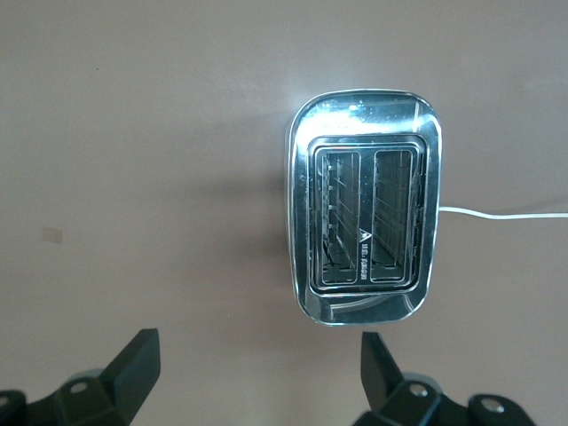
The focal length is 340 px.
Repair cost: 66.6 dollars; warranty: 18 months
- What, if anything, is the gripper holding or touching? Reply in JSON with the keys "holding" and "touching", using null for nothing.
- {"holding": null, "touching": null}
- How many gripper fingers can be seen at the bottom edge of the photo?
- Two fingers
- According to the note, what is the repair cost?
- The repair cost is 66.6 dollars.
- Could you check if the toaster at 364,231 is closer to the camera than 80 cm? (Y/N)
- Y
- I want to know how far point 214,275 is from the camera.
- 55.4 cm or so.
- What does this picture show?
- A shiny two-slot toaster with a white cord sits on a plain, pale surface, seen from above with dark gripper fingers at the bottom edge.
